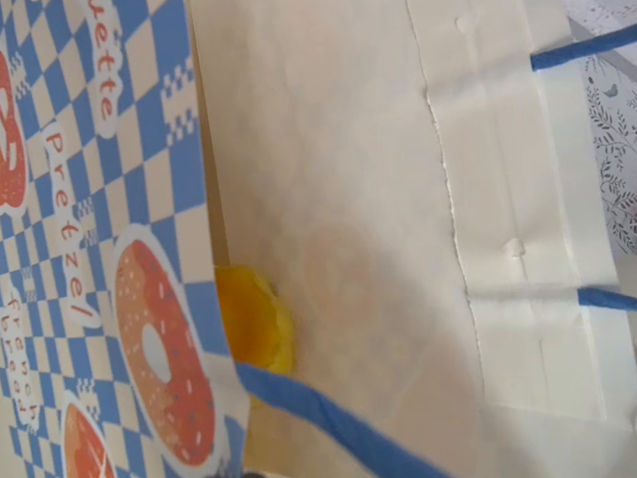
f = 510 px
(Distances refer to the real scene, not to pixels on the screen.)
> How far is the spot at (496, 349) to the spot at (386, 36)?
4.4 inches
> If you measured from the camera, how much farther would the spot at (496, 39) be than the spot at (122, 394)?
1.7 inches
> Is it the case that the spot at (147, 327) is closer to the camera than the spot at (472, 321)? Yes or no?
yes
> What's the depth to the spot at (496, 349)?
7.4 inches
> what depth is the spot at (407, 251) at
8.1 inches
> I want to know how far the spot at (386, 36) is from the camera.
7.6 inches
